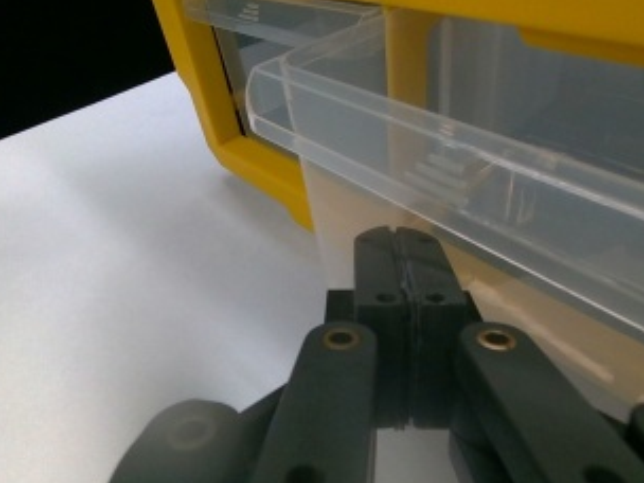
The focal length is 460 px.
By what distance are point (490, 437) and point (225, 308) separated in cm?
15.3

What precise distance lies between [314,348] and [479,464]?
29mm

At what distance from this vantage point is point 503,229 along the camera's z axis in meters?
0.07

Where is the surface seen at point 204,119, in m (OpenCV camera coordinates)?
(-0.064, -0.067, 0.256)

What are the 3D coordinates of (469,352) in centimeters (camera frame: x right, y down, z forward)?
(2.2, 1.6, 6.7)

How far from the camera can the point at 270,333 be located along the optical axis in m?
0.18

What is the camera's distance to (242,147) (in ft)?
0.83

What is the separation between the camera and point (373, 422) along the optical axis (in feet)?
0.18

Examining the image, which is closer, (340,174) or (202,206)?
(340,174)

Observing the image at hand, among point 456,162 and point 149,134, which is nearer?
point 456,162

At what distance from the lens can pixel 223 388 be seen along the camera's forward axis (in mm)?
169

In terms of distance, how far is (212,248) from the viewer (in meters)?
0.23

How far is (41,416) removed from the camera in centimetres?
17.1

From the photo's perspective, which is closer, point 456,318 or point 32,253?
point 456,318

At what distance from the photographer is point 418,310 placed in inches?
3.06

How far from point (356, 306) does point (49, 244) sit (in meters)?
0.23

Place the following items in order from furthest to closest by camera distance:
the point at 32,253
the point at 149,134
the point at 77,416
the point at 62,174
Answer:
the point at 149,134
the point at 62,174
the point at 32,253
the point at 77,416

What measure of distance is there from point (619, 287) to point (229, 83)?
22.0cm

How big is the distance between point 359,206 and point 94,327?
0.463 feet

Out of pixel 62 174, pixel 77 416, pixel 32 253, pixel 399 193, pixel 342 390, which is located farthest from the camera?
pixel 62 174

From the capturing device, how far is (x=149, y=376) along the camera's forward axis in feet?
0.58

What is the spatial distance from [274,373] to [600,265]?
13.0 centimetres

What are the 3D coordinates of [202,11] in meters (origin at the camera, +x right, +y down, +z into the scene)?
(-0.051, -0.098, 0.198)
